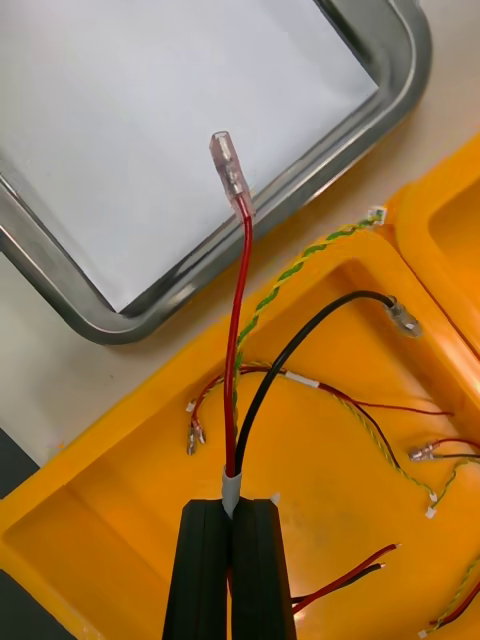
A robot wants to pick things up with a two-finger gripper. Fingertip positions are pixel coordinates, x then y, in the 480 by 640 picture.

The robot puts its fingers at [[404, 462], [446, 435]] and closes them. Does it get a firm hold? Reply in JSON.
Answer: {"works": false, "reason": "slips"}

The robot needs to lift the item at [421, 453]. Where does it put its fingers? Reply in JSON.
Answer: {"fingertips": [[423, 427], [427, 470]]}

